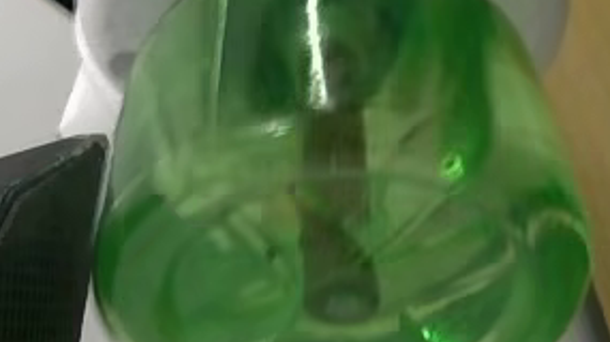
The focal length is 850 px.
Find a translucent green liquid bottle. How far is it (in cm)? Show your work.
Pixel: (345, 229)
Edge pixels: (112, 185), (572, 185)
Size in the image = 572 - 112 = 460 px
Physical size ~ 4.7 cm
Distance = focal length * physical size / size in the image = 850 * 4.7 / 460 = 8.7 cm
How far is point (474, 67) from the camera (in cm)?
8.8
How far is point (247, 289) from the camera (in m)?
0.089
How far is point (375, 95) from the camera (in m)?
0.082
